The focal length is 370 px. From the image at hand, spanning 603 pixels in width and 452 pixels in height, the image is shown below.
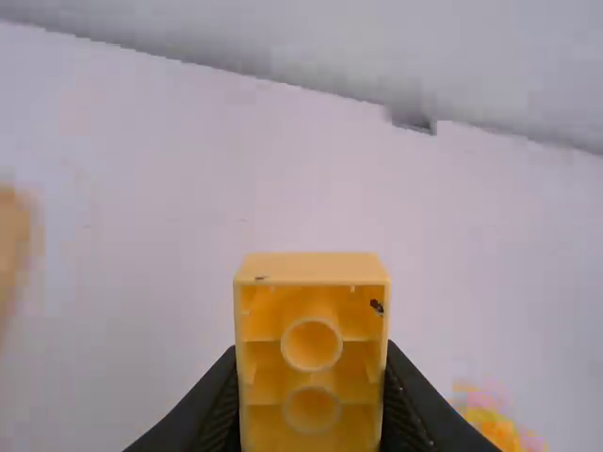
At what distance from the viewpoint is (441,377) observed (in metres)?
0.304

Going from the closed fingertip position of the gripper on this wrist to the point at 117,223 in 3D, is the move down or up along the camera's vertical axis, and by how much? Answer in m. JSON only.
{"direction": "up", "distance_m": 0.039}

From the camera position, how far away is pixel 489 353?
330 mm

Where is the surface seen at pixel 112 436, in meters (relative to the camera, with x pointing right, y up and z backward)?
(-0.118, -0.124, -0.218)

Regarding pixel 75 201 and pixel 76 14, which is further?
pixel 76 14

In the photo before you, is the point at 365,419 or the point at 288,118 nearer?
the point at 365,419

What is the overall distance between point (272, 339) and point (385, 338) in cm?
2.4

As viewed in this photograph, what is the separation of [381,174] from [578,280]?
0.846 feet

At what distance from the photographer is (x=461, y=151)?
1.465 ft

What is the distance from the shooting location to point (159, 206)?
29.1 cm

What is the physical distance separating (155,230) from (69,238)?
5.8cm

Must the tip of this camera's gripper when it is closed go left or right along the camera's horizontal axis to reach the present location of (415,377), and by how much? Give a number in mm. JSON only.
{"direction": "right", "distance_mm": 20}

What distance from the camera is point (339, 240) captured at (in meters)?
0.332

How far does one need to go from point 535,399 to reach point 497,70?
345 mm

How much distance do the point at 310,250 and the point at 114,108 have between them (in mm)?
211

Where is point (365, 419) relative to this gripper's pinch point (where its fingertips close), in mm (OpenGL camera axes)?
(12, -7, 16)

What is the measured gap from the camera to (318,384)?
0.077 meters

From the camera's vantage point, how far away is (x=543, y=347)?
353mm

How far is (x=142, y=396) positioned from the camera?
0.232 meters

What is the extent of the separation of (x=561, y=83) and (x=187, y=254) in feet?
1.504

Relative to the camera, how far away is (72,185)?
27.6 cm

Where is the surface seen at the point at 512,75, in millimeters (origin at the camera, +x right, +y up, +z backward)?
(233, 177, -419)

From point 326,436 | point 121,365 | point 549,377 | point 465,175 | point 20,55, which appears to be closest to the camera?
point 326,436

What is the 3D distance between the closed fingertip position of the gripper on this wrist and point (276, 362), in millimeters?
18

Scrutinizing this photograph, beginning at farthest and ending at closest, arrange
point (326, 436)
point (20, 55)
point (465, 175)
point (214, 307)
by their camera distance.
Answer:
1. point (465, 175)
2. point (20, 55)
3. point (214, 307)
4. point (326, 436)

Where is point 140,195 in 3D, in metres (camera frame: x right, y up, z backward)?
(-0.134, 0.027, -0.290)
